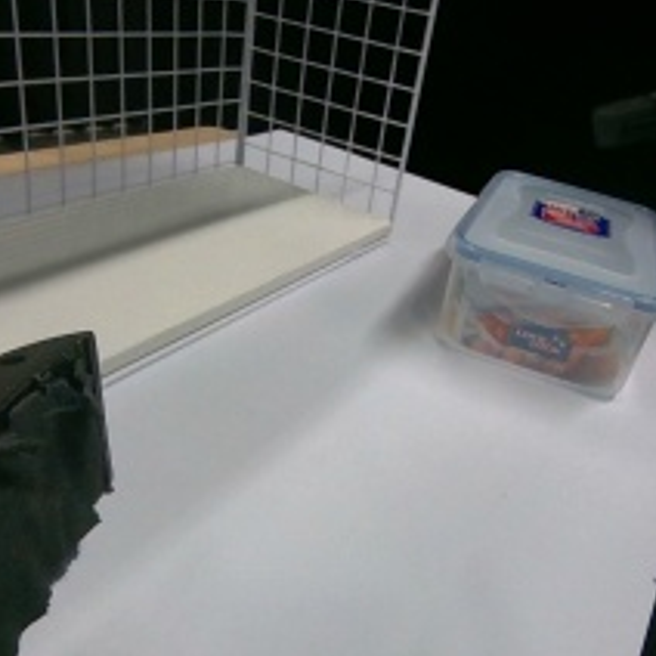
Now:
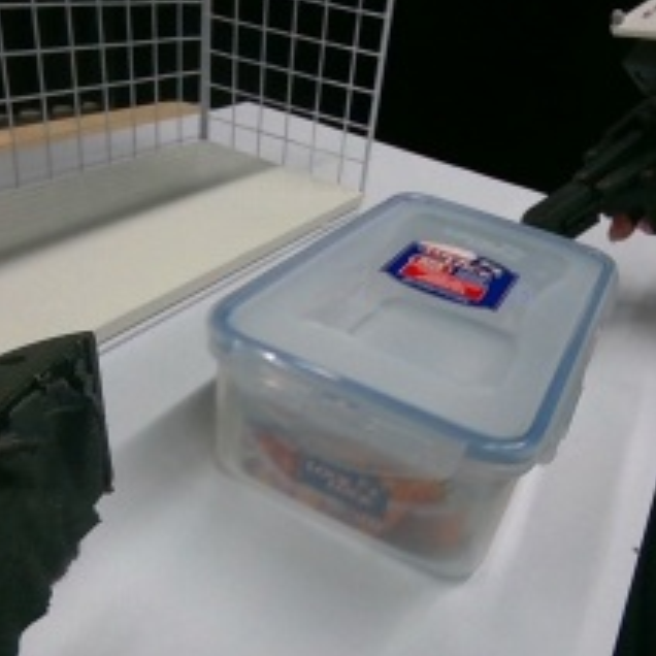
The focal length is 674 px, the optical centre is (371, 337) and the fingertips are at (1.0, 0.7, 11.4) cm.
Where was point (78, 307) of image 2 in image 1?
[118, 324]
